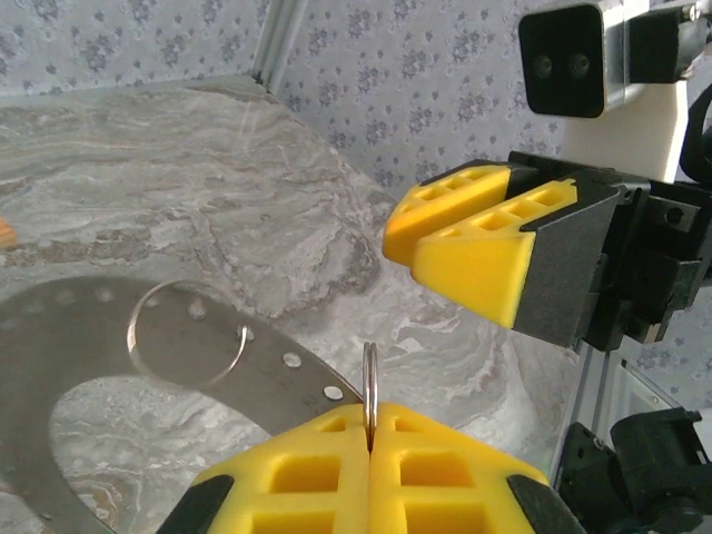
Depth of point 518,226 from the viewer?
5.6 inches.
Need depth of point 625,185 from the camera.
6.0 inches.
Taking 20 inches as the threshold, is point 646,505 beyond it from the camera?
No.
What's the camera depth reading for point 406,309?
21.4 inches.
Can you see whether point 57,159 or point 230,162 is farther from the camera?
Point 230,162.
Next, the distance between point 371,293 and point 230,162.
10.1 inches.
